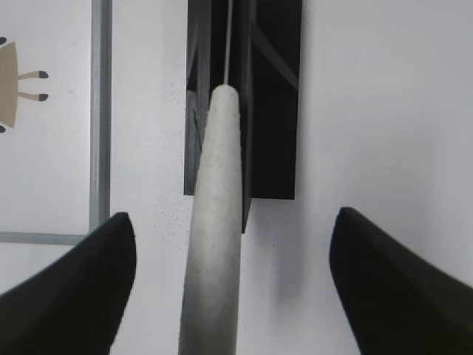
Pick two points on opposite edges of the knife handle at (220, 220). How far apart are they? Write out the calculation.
Actual size ≈ 1.7 cm
Endpoints: (192, 218), (240, 222)
Size in pixels = √((240 − 192)² + (222 − 218)²) = 48 px
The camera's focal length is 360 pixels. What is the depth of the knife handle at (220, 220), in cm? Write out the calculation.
Distance from the camera = focal length × actual size / size in pixels = 360 × 1.7 / 48 = 12.8 cm
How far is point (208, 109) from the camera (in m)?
0.13
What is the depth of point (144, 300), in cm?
26.8
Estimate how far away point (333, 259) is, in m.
0.12
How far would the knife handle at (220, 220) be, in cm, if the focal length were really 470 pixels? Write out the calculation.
Distance from the camera = focal length × actual size / size in pixels = 470 × 1.7 / 48 = 16.6 cm
